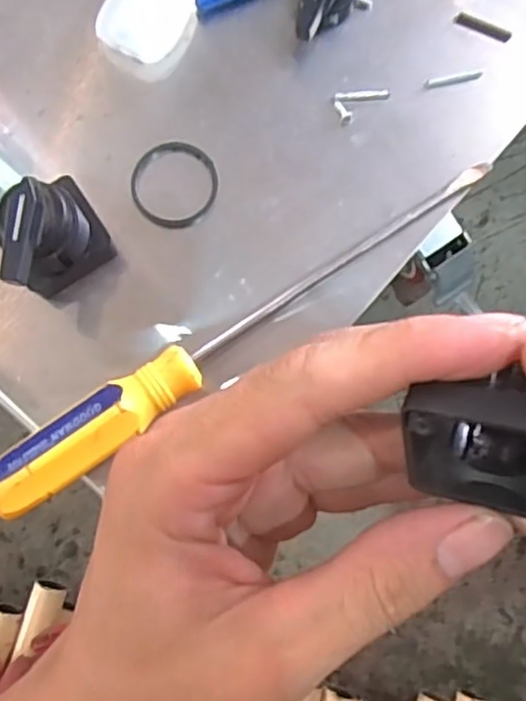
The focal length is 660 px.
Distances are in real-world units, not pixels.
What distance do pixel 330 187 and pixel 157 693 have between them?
0.627 ft

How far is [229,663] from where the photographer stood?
0.147 metres

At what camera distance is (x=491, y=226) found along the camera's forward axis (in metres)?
0.654

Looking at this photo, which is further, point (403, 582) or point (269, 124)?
point (269, 124)

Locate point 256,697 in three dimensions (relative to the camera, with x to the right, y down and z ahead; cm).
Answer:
(-0.2, 7.7, 14.9)

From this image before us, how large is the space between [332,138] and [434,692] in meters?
0.515

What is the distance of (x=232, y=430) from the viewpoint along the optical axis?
146 mm

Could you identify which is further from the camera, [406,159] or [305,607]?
[406,159]

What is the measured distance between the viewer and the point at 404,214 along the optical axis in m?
0.265

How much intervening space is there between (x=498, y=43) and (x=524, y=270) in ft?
1.332

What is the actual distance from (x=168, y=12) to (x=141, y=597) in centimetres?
22.9

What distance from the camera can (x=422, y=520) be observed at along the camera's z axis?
155 millimetres

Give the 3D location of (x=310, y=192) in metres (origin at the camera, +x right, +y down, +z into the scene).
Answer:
(0.019, -0.063, 0.267)

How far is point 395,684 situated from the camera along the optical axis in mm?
595

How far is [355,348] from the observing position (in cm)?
14.3

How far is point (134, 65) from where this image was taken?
0.882 feet

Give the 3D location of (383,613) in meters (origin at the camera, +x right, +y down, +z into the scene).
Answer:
(0.027, 0.059, 0.152)

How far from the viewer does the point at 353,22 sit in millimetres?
280

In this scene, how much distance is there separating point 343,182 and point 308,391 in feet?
0.489

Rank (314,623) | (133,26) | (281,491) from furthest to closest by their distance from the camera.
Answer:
(133,26) > (281,491) > (314,623)

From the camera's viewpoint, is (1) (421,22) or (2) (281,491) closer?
(2) (281,491)

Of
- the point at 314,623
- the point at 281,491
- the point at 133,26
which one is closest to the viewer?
the point at 314,623
